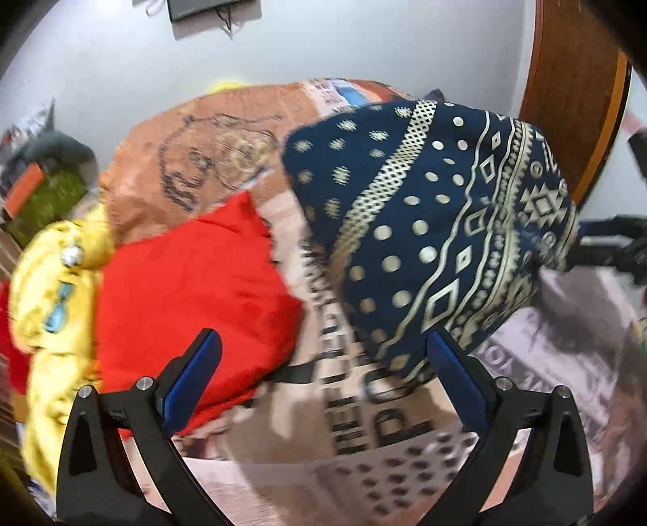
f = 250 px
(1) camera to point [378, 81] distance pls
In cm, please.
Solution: 110.1
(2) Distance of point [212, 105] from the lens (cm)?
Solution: 41.1
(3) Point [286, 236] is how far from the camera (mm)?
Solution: 284
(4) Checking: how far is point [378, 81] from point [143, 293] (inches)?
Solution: 57.3
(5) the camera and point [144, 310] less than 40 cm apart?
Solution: yes
